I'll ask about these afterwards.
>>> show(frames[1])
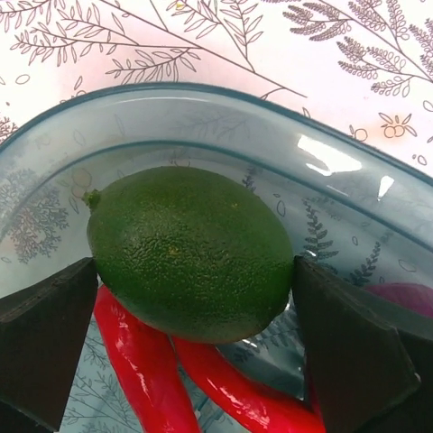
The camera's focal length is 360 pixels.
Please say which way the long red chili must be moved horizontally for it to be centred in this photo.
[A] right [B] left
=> A
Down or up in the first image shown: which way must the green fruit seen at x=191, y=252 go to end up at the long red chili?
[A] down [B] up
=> A
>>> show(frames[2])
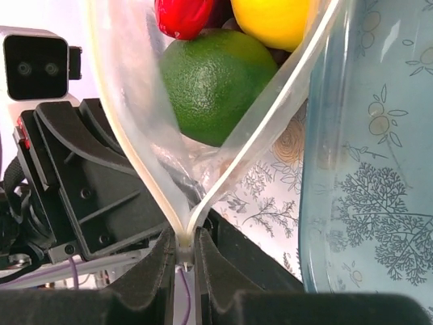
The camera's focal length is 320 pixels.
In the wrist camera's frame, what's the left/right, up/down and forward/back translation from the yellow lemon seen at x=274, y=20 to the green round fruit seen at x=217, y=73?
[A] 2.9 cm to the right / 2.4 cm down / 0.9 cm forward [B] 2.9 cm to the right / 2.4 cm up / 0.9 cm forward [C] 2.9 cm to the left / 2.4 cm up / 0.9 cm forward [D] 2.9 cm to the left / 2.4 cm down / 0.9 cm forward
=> D
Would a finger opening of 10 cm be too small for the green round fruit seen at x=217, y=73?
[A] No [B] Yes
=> A
